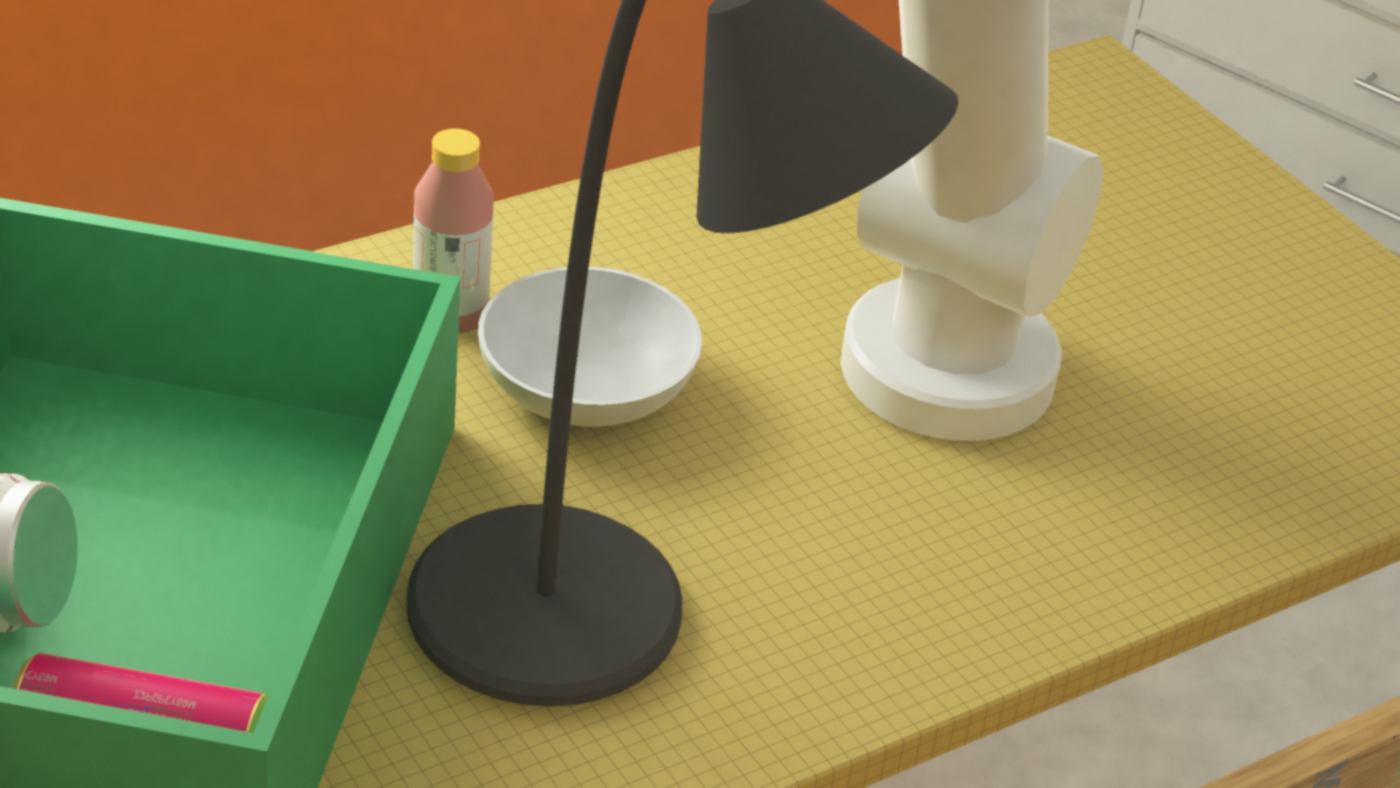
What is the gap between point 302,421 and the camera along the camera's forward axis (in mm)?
1604

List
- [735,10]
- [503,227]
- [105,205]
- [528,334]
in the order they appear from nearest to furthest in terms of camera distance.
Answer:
[735,10]
[528,334]
[503,227]
[105,205]

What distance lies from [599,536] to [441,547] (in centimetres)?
9.5

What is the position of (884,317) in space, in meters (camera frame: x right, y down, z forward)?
(0.123, -0.051, 1.690)

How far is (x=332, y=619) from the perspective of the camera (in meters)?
1.335

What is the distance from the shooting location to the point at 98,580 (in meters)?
1.478

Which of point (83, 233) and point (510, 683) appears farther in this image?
point (83, 233)

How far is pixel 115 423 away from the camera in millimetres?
1587

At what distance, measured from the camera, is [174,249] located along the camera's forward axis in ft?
5.093

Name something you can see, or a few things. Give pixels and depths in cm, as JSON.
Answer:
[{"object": "bottle", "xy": [456, 221], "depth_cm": 163.4}]

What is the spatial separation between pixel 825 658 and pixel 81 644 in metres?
0.427

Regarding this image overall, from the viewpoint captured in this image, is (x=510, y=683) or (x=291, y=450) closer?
(x=510, y=683)

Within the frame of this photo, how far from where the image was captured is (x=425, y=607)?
4.801 ft

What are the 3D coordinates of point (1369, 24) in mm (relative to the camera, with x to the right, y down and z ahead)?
(822, -454, 3113)

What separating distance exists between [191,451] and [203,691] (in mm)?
263

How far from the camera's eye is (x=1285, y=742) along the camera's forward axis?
257.1cm

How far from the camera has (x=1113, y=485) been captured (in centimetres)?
163.1

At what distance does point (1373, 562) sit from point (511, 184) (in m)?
0.864
